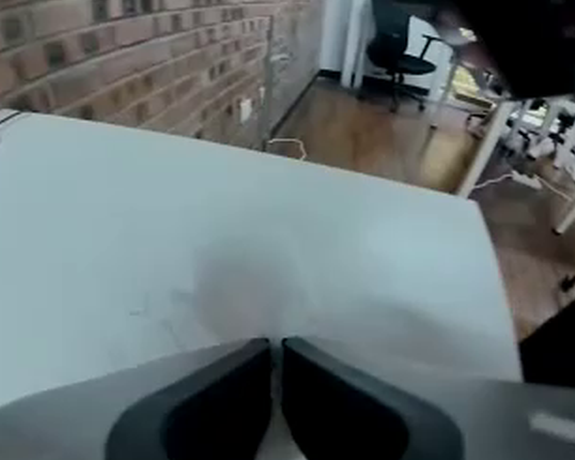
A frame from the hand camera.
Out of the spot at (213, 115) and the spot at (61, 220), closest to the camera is the spot at (61, 220).
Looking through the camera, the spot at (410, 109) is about 2318 mm away.
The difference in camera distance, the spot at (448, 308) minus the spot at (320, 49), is -2321 mm.
